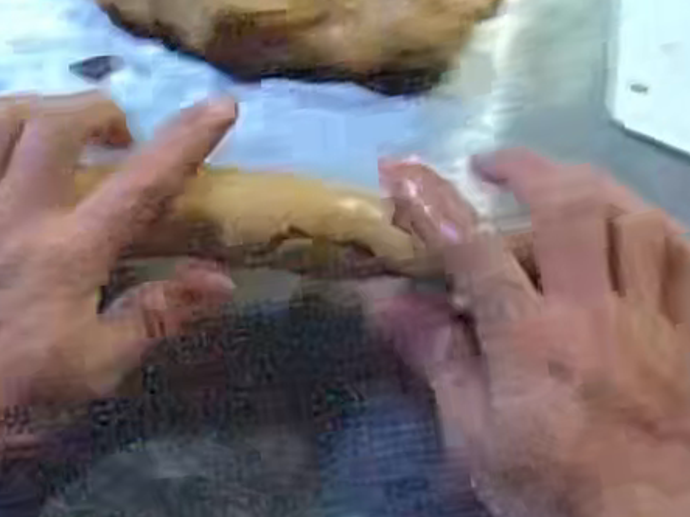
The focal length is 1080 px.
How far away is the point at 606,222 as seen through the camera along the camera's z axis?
0.41 metres

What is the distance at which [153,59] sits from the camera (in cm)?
47.6

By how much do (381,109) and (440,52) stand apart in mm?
34

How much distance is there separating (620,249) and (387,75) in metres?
0.13

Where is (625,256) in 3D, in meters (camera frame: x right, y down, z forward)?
(0.099, 0.000, 0.411)

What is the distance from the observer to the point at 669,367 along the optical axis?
415mm

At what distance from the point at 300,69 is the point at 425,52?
0.05 m

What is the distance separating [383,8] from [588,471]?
0.20 m

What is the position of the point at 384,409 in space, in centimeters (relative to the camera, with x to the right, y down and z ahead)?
(1.5, 5.9, 42.8)

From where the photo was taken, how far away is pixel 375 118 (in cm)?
48.1

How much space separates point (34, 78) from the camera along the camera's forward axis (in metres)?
0.47

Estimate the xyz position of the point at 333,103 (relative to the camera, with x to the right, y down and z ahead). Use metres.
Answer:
(-0.006, -0.068, 0.478)

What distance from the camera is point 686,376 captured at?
0.42m

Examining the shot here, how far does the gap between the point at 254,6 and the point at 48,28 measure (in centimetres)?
9.8

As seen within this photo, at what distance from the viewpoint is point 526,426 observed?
408 mm

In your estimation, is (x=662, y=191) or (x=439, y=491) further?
(x=662, y=191)

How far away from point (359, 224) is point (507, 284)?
0.188ft

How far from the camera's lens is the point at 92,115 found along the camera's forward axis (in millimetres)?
406

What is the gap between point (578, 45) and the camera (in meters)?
0.51

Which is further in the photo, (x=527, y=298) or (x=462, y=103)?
(x=462, y=103)

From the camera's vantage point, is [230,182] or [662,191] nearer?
[230,182]
